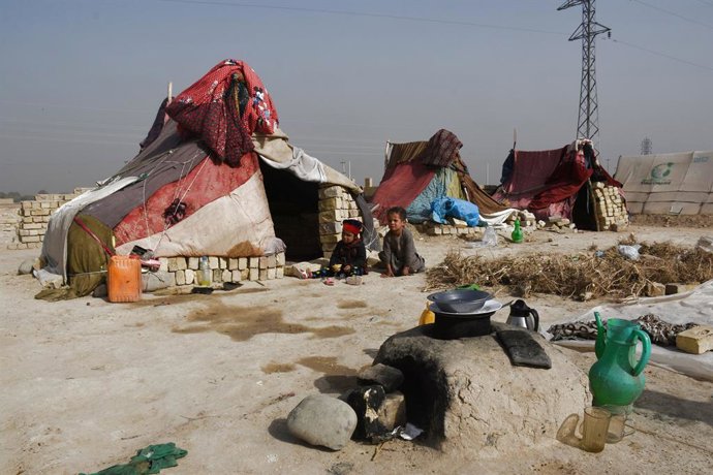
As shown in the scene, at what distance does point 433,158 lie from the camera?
14.2m

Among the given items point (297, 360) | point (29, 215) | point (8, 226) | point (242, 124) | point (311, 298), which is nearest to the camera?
point (297, 360)

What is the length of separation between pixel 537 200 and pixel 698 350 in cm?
1259

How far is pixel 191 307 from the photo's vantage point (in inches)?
235

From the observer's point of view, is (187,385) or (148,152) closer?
(187,385)

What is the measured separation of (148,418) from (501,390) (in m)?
1.99

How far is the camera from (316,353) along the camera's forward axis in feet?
13.7

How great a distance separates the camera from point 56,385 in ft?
11.6

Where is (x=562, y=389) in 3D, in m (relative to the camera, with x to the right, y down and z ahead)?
(1.07, 0.79, 2.73)

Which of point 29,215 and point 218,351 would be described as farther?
point 29,215

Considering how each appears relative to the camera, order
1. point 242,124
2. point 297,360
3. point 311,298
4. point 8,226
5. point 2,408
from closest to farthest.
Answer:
point 2,408
point 297,360
point 311,298
point 242,124
point 8,226

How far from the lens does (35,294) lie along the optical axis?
6.58 metres

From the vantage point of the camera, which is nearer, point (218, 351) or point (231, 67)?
point (218, 351)

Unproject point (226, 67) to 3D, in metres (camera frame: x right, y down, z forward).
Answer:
(-1.99, -2.61, 8.10)

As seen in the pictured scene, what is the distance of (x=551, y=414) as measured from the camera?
105 inches

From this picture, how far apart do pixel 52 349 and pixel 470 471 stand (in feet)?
11.9

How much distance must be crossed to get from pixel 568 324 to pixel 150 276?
4.95m

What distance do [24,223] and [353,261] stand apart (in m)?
9.16

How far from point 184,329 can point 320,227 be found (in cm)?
444

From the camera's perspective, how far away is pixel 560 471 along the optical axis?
7.98ft

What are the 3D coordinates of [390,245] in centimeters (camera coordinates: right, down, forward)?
(49, 11, 773)

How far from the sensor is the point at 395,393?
109 inches

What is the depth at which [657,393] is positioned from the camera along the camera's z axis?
326 cm
